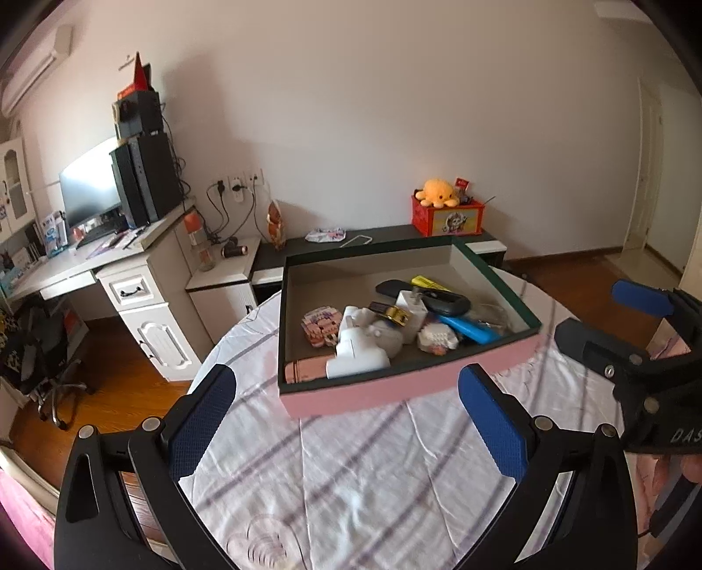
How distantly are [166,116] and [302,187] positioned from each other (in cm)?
80.7

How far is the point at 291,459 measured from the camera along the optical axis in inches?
8.05

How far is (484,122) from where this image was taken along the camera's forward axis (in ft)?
3.631

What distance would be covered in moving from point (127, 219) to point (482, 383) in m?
1.235

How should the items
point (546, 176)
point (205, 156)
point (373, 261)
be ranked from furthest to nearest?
1. point (546, 176)
2. point (205, 156)
3. point (373, 261)

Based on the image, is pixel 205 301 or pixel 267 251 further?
pixel 267 251

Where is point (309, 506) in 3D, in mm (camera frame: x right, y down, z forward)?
(-28, 178, 166)

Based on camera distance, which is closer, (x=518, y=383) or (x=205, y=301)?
(x=518, y=383)

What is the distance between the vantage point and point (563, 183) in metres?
1.324

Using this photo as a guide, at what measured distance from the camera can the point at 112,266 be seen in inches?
28.06

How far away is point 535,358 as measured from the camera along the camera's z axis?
26.1cm

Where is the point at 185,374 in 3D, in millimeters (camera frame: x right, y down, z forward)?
(-751, 406, 1077)

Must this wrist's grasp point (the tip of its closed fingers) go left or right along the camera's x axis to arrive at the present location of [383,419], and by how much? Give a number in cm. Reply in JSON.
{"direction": "right", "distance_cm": 3.7}

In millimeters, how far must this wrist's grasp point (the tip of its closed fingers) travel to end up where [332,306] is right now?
244

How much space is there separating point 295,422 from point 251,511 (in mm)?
102

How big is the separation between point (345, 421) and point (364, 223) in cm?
122.0

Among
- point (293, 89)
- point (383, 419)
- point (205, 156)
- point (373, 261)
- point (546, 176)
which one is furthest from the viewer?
point (546, 176)

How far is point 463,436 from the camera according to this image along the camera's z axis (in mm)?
206

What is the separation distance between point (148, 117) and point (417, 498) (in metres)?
1.360

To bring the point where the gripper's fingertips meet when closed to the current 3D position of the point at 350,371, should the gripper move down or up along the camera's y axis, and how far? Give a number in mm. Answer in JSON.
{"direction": "down", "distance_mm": 35}

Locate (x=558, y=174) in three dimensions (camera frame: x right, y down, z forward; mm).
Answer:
(1461, -779, 1287)

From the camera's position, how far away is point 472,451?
0.192 meters

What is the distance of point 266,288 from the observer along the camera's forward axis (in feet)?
3.540

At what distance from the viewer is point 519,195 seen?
1.360 metres

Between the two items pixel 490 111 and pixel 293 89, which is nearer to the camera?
pixel 293 89

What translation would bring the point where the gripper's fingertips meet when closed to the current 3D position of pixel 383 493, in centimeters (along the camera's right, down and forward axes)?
(3.2, 13.3, 4.3)

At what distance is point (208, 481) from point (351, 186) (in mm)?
1269
